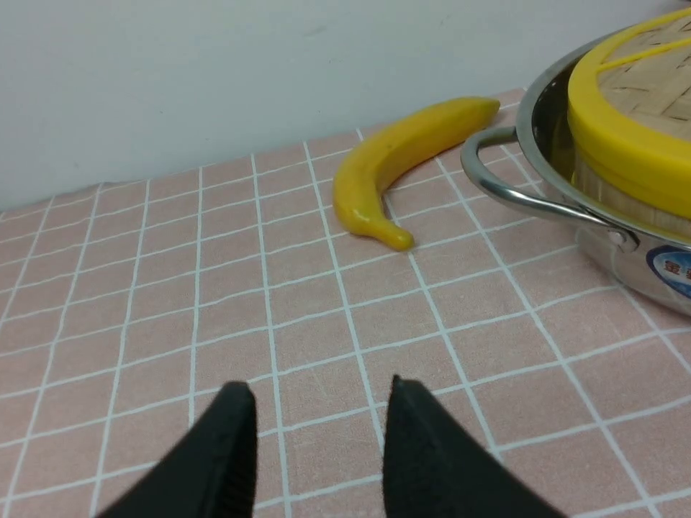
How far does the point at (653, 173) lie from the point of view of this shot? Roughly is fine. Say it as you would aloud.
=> Two hundred sixty-five millimetres
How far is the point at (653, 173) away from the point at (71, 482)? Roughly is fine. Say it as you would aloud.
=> Two hundred eighty-nine millimetres
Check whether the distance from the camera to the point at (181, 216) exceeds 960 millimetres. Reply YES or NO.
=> NO
